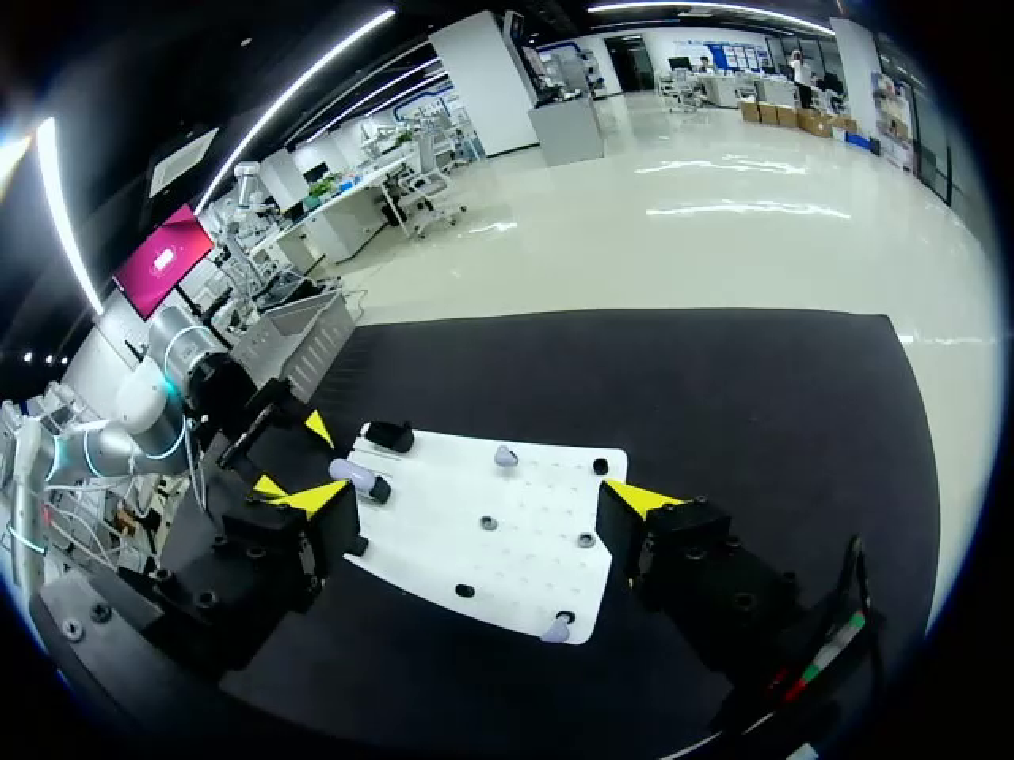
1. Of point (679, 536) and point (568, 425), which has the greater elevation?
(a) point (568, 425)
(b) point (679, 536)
(b) point (679, 536)
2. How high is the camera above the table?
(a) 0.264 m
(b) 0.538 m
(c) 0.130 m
(a) 0.264 m
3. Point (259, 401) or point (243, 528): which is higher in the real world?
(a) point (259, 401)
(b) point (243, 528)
(b) point (243, 528)
